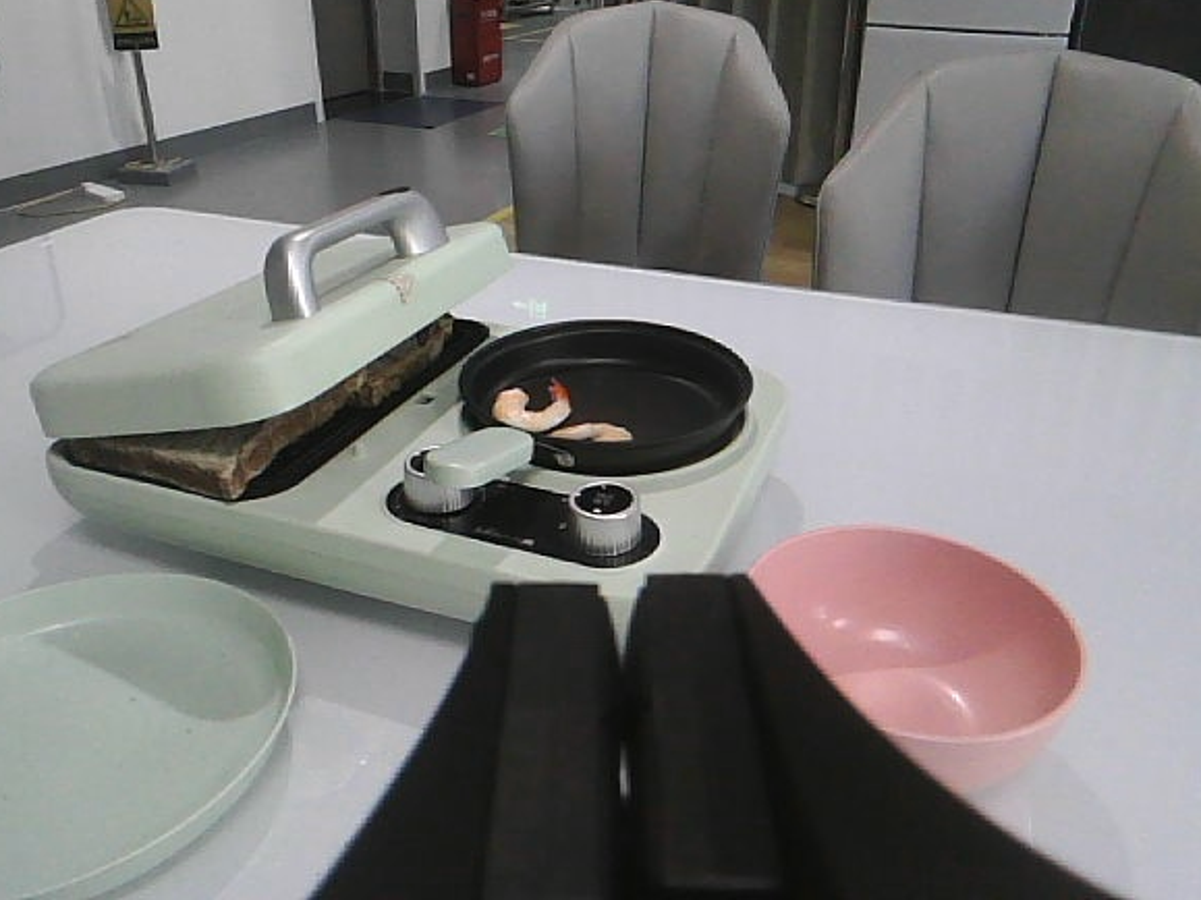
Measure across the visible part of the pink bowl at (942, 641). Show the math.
Actual span ≈ 12.9 cm
Edges: (820, 532), (1048, 738)
Span in the image = √((1048 - 820)² + (738 - 532)²) = 307 px
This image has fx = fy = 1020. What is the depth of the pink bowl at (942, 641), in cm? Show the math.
Depth = focal length × actual span / span in the image = 1020 × 12.9 / 307 = 42.9 cm
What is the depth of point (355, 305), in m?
0.501
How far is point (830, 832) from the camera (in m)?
0.069
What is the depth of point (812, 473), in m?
0.625
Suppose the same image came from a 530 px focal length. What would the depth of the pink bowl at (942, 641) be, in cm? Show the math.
Depth = focal length × actual span / span in the image = 530 × 12.9 / 307 = 22.3 cm
